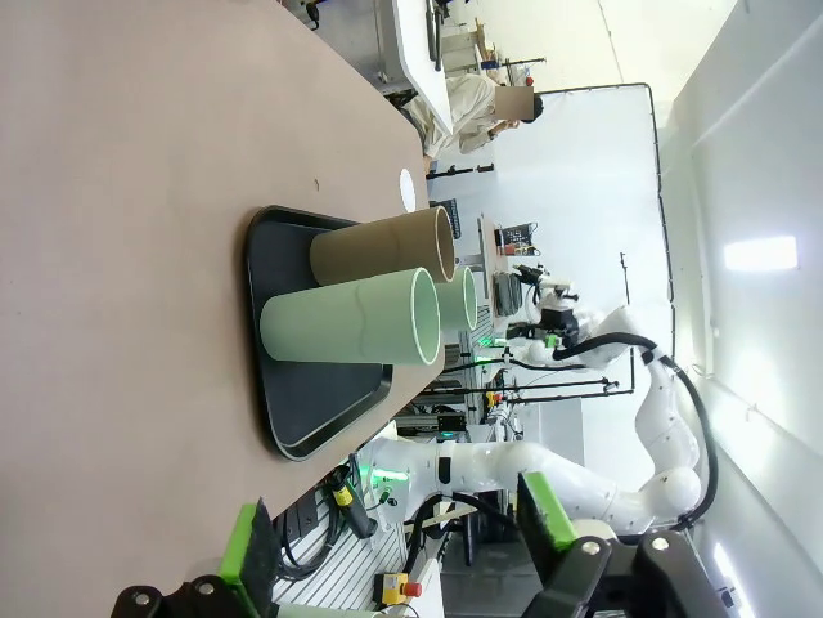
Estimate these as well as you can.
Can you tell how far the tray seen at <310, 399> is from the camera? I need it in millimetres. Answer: 509 millimetres
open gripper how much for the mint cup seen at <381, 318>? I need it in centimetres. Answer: 7.1 centimetres
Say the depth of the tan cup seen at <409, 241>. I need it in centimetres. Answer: 48.6 centimetres
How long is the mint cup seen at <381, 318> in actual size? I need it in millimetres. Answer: 172 millimetres
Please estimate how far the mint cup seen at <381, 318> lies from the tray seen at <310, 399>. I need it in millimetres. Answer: 177 millimetres
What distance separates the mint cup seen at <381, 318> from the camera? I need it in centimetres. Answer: 38.4 centimetres
